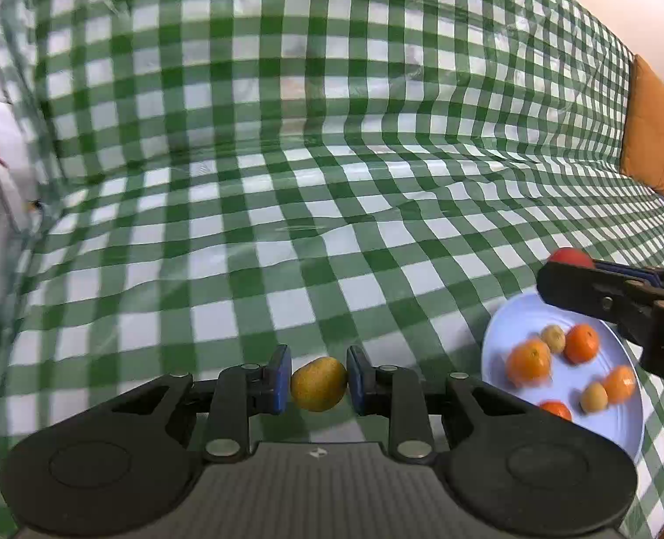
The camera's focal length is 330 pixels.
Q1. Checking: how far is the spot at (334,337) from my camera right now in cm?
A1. 24.6

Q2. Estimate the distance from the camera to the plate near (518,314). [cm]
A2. 25.6

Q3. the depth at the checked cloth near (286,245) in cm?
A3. 29.9

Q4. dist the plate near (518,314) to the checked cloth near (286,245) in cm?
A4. 22.3

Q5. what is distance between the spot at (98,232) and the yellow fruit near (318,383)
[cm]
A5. 30.5

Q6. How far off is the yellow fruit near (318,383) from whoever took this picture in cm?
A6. 12.1

